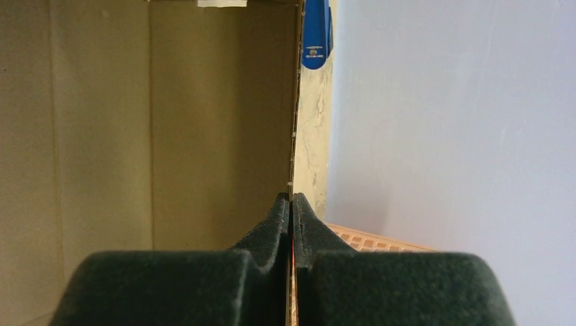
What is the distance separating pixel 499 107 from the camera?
0.463m

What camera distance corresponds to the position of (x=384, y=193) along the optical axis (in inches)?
22.95

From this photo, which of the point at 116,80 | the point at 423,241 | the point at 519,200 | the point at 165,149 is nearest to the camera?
the point at 116,80

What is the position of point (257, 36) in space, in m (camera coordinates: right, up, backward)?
(-0.020, 0.072, -0.161)

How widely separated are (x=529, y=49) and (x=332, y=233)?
1.679ft

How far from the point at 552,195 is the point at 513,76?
20.1 cm

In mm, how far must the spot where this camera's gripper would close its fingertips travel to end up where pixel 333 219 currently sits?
499

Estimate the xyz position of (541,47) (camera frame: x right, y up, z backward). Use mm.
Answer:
(357, 174, -421)

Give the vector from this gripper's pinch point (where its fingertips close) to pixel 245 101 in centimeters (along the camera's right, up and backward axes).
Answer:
(-2.6, 5.3, -1.8)

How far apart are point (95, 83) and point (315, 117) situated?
0.359m

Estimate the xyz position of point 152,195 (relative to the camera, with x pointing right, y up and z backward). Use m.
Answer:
(-0.089, -0.018, -0.184)

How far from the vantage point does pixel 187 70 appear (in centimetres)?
17.0

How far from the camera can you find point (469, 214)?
0.529 metres

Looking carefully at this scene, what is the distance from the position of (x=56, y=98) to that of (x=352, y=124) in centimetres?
49.0

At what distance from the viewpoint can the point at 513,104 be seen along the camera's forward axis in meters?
0.454

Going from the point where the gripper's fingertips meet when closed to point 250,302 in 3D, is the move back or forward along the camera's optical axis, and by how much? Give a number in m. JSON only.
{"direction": "back", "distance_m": 0.110}

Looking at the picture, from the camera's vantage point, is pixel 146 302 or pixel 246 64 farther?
pixel 246 64

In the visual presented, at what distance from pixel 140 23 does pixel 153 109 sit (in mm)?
48

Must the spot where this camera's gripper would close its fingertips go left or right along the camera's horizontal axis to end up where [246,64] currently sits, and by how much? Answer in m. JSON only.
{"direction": "left", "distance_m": 0.025}

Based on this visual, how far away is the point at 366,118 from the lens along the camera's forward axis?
554mm

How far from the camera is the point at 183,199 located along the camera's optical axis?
0.594ft

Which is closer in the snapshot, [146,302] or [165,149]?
[146,302]

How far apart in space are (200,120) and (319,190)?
1.340ft

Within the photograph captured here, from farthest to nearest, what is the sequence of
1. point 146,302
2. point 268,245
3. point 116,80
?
point 116,80, point 268,245, point 146,302

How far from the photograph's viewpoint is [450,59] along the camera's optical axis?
0.471 m

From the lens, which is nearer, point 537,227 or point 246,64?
point 246,64

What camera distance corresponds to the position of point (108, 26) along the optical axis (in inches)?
5.91
